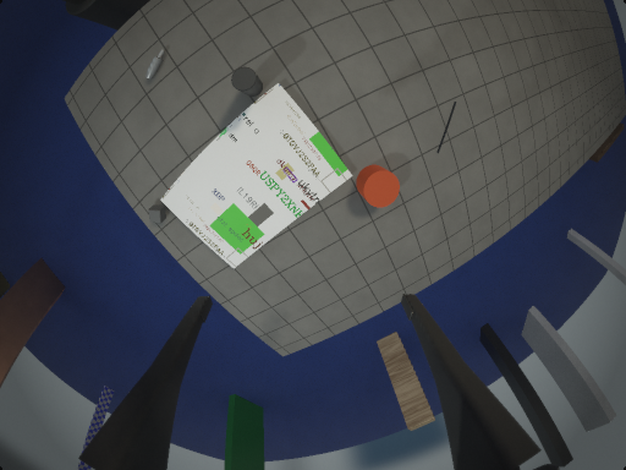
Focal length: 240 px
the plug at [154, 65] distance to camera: 7.0 inches
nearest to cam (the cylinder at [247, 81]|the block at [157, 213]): The cylinder
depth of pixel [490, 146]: 10.7 inches
